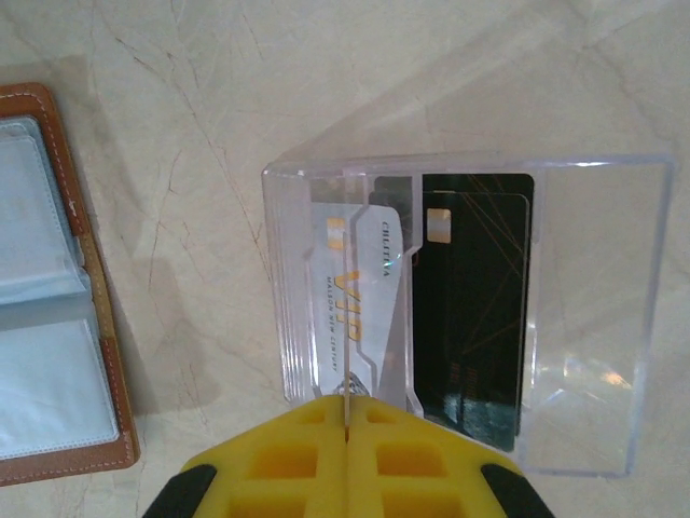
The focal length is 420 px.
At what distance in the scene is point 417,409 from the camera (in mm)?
148

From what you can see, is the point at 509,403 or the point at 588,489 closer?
the point at 509,403

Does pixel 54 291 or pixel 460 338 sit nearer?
pixel 460 338

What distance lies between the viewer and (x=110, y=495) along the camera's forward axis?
0.663 feet

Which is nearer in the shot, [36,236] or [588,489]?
[36,236]

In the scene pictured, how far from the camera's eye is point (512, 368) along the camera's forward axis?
0.432ft

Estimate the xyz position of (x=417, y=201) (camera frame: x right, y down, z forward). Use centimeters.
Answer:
(2.3, -1.8, 12.6)

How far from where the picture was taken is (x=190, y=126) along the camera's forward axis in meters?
0.163

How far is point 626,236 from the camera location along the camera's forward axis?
183mm

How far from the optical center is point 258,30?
15.6cm

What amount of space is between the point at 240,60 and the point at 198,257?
79 millimetres

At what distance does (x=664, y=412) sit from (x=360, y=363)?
0.166m

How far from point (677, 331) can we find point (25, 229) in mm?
283

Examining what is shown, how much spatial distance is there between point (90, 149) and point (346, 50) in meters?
0.106

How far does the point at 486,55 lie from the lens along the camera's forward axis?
0.533 feet

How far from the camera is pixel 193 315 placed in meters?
0.182

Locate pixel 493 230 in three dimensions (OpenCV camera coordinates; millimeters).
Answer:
(46, -9, 126)

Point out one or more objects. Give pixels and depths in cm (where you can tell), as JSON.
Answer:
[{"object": "white card", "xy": [350, 291], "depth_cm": 14.9}, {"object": "clear box", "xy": [604, 324]}]
